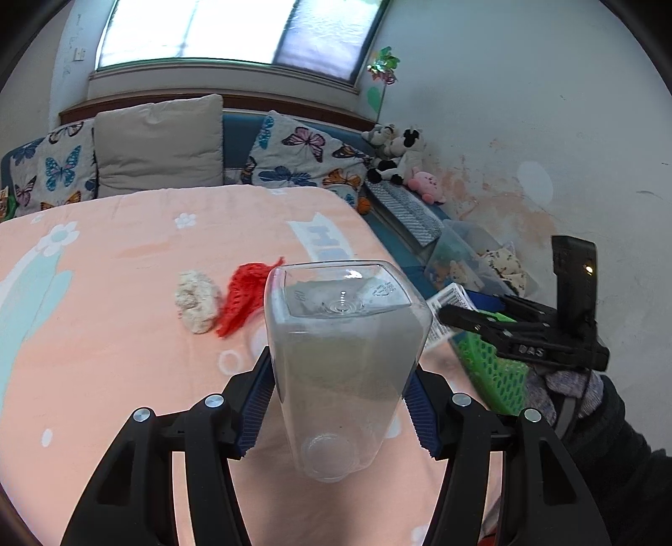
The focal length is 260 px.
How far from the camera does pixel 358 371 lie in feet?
0.269

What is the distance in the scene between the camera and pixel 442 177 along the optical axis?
3.882ft

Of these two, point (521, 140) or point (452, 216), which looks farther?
point (452, 216)

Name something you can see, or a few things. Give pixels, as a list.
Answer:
- bed (105, 357)
- clear bottle (342, 357)

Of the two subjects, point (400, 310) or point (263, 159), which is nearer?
point (400, 310)

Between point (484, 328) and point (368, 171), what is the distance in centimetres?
128.0

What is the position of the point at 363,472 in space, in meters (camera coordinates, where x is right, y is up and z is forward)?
(0.026, -0.171, 0.191)

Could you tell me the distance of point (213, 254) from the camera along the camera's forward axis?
1.083 feet

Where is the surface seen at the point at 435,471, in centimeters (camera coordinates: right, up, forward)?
(10.4, -19.3, 20.3)

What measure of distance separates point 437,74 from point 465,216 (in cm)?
88.1

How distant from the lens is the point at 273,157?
1.014 metres

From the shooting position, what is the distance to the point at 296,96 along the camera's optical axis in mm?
1489

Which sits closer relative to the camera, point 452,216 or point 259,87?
point 452,216

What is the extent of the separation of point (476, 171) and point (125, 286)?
4.324 ft

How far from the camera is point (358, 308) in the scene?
0.260 feet

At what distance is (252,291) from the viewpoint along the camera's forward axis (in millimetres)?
256

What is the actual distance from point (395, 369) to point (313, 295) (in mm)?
38

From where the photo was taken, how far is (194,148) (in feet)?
2.680
